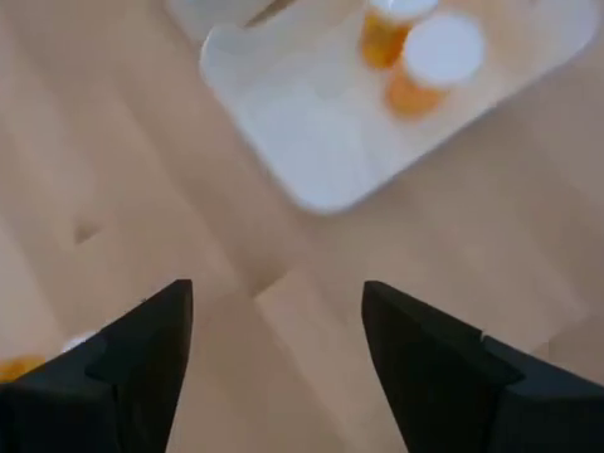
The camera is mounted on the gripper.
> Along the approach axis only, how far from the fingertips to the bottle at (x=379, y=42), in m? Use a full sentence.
The approach depth from the fingertips to the bottle at (x=379, y=42) is about 0.216 metres.
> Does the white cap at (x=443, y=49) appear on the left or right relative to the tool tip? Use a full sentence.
Relative to the end effector, the white cap at (x=443, y=49) falls on the right.
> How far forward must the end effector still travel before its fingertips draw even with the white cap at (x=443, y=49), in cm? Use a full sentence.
The approach-axis offset between the TCP and the white cap at (x=443, y=49) is 16.5 centimetres.
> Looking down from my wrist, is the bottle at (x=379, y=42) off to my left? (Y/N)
N
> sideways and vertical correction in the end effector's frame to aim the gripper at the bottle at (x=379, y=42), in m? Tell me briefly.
It's 0.084 metres right and 0.075 metres up.
